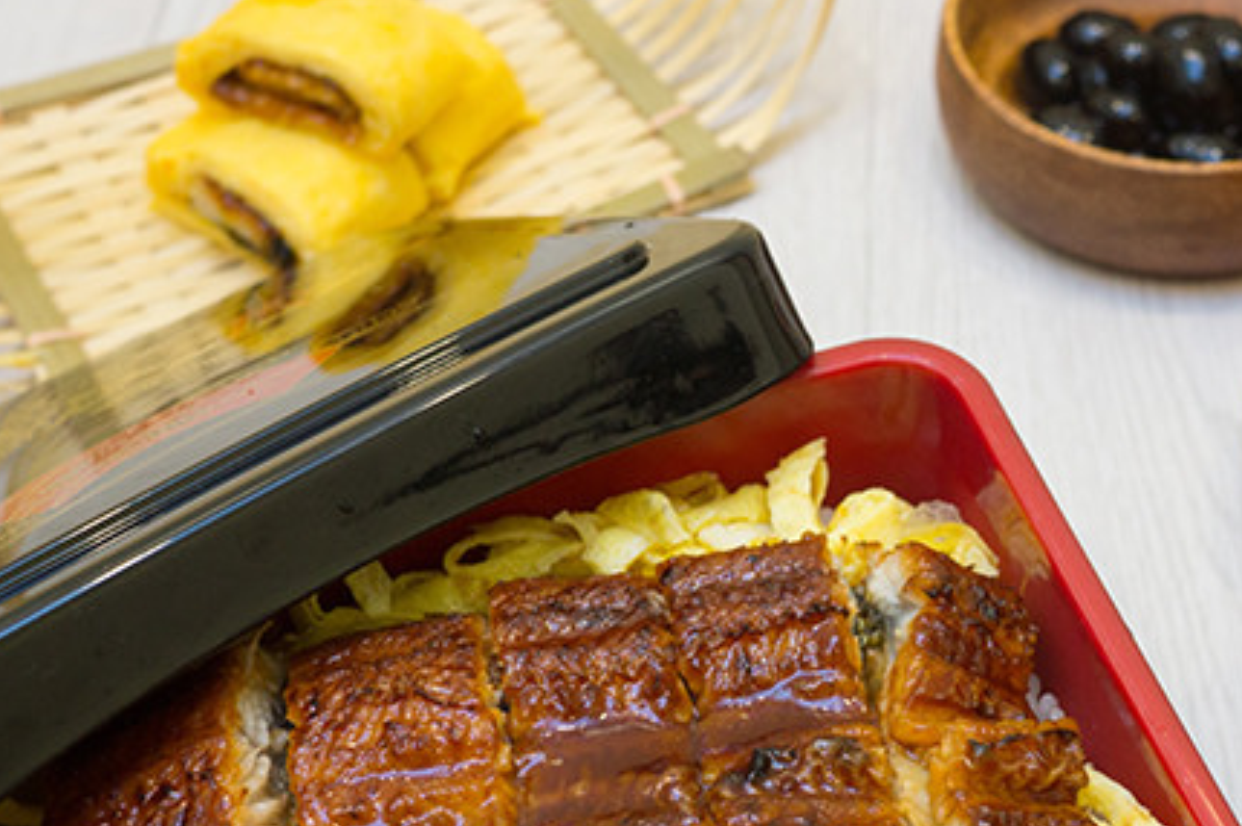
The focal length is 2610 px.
1. what depth is the rolled omelet slice at x=330, y=59 at
Roughly 504 mm.
